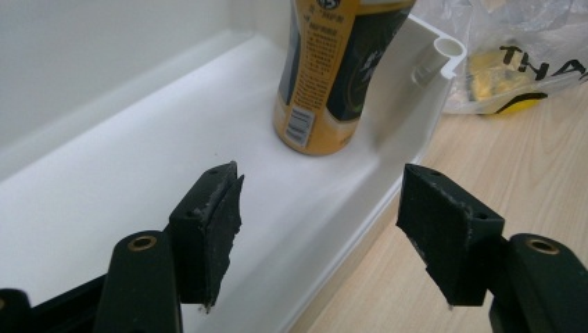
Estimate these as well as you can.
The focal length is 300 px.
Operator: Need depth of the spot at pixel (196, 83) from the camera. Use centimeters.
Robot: I'd estimate 24.0 centimeters.
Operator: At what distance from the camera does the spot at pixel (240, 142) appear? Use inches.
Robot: 8.6 inches from the camera.
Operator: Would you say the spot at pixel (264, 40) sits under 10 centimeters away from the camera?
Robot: No
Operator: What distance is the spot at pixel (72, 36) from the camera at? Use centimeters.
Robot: The spot at pixel (72, 36) sits about 18.3 centimeters away.
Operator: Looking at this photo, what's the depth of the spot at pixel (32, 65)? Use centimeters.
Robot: Estimated at 17.7 centimeters.
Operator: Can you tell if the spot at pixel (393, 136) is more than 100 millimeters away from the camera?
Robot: Yes
